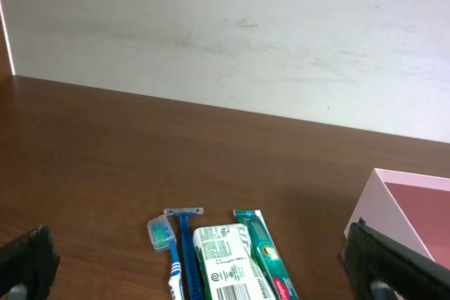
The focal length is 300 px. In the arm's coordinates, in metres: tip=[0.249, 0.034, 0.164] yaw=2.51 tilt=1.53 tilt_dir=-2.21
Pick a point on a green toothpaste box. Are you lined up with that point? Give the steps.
Green toothpaste box: pixel (264, 253)
Spot straight below the gripper: below the picture
Error right in the picture ≈ 0.078 m
Error up in the picture ≈ 0.137 m
Picture right, in the arm's axes = (cos(yaw), sin(yaw)) = (cos(2.51), sin(2.51)) = (-0.807, 0.590)
Picture up, in the arm's axes = (-sin(yaw), cos(yaw)) = (-0.590, -0.807)
Move = error right · picture right + error up · picture up = 0.078 · (-0.807, 0.590) + 0.137 · (-0.590, -0.807) = (-0.144, -0.065) m
Goal = tip + move = (0.249, 0.034) + (-0.144, -0.065) = (0.105, -0.031) m
Distance to move = √((-0.144)² + (-0.065)²) = 0.158 m
Lined up (within 0.02 m)? 0.158 ≥ 0.02, so no
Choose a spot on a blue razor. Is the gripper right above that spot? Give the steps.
Blue razor: pixel (182, 213)
Spot straight below the gripper: below the picture
Error right in the picture ≈ -0.006 m
Error up in the picture ≈ 0.194 m
Picture right, in the arm's axes = (cos(yaw), sin(yaw)) = (cos(2.51), sin(2.51)) = (-0.807, 0.590)
Picture up, in the arm's axes = (-sin(yaw), cos(yaw)) = (-0.590, -0.807)
Move = error right · picture right + error up · picture up = -0.006 · (-0.807, 0.590) + 0.194 · (-0.590, -0.807) = (-0.110, -0.160) m
Goal = tip + move = (0.249, 0.034) + (-0.110, -0.160) = (0.139, -0.126) m
Distance to move = √((-0.110)² + (-0.160)²) = 0.194 m
Lined up (within 0.02 m)? 0.194 ≥ 0.02, so no
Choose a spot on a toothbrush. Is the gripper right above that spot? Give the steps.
Toothbrush: pixel (161, 234)
Spot straight below the gripper: below the picture
Error right in the picture ≈ -0.024 m
Error up in the picture ≈ 0.157 m
Picture right, in the arm's axes = (cos(yaw), sin(yaw)) = (cos(2.51), sin(2.51)) = (-0.807, 0.590)
Picture up, in the arm's axes = (-sin(yaw), cos(yaw)) = (-0.590, -0.807)
Move = error right · picture right + error up · picture up = -0.024 · (-0.807, 0.590) + 0.157 · (-0.590, -0.807) = (-0.073, -0.141) m
Goal = tip + move = (0.249, 0.034) + (-0.073, -0.141) = (0.176, -0.107) m
Distance to move = √((-0.073)² + (-0.141)²) = 0.159 m
Lined up (within 0.02 m)? 0.159 ≥ 0.02, so no
